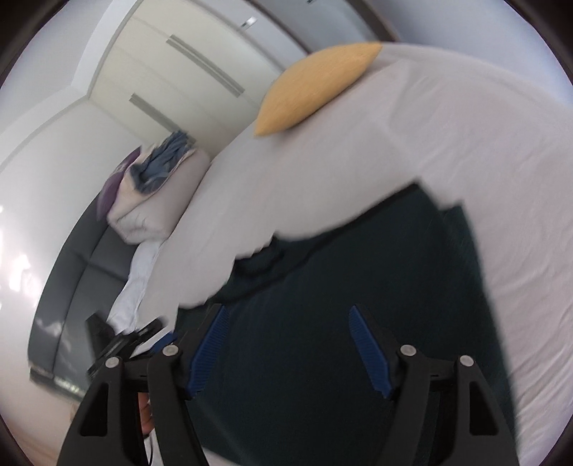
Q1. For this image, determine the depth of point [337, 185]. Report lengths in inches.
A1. The depth is 11.7 inches.

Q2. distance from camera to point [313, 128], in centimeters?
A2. 45.7 centimeters.

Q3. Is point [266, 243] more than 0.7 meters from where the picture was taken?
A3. no

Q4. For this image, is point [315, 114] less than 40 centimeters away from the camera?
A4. no

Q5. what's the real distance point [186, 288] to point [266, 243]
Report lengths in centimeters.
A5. About 29.7 centimeters.

